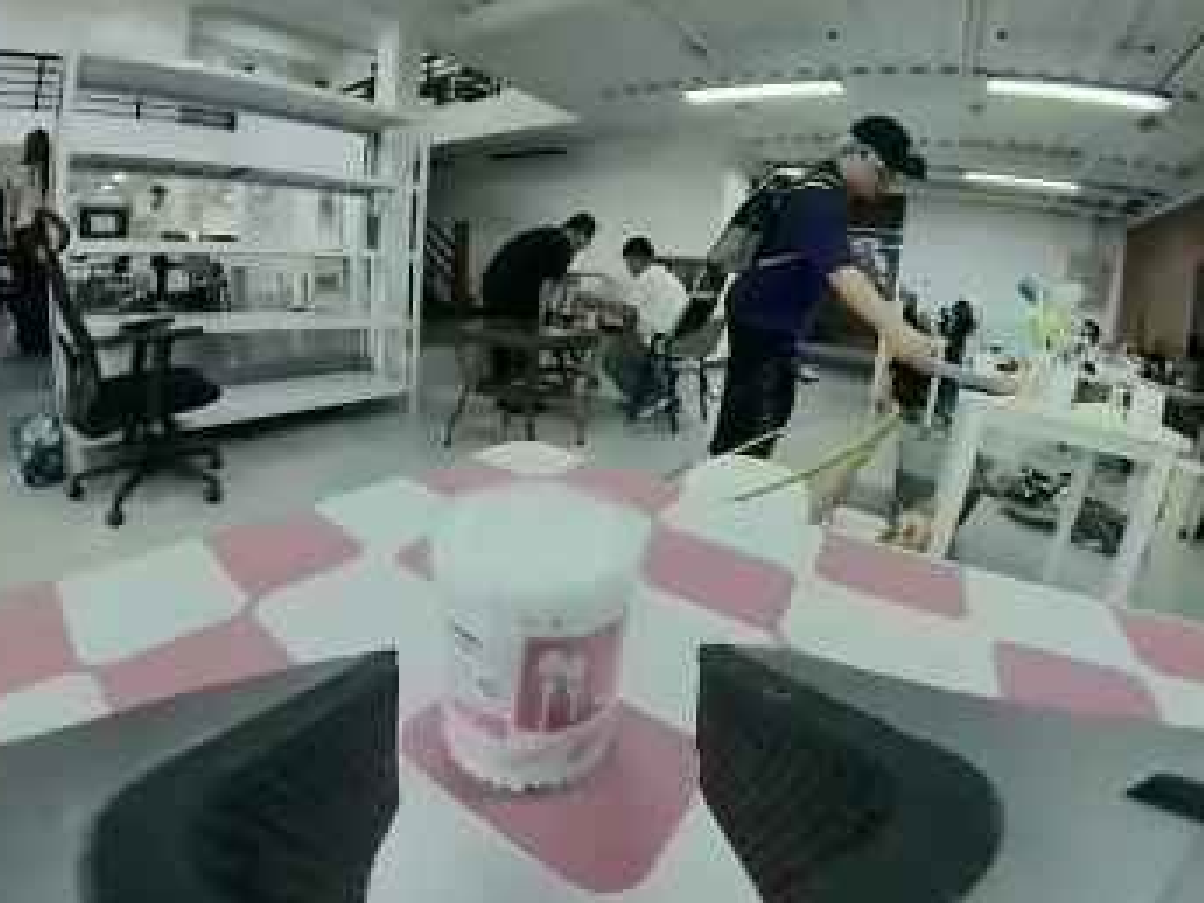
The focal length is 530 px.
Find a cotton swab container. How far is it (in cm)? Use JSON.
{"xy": [537, 638], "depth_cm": 11.7}
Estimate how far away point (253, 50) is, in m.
6.601
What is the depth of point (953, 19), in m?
2.470
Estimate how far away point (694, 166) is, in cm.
503.4
